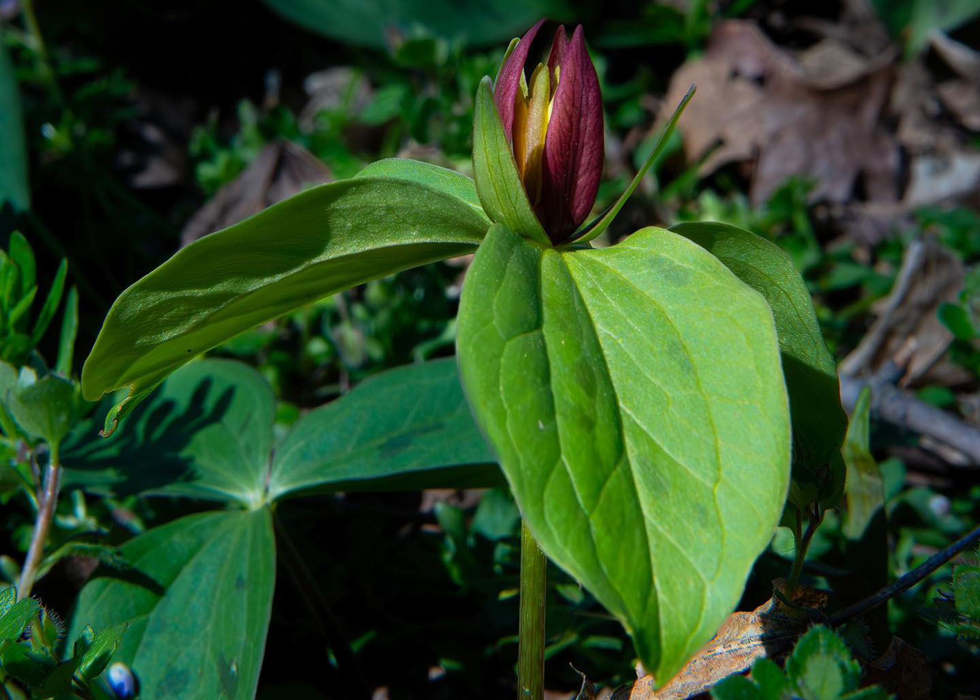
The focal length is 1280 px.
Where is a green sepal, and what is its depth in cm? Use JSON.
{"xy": [501, 171], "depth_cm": 23.2}
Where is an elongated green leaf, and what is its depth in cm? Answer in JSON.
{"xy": [634, 421], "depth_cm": 21.8}
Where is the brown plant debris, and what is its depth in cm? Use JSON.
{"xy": [790, 113], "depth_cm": 59.5}
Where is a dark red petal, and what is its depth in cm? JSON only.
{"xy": [572, 145], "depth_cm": 24.4}
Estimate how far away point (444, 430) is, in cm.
33.5
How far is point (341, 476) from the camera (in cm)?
32.0
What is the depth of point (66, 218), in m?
0.519
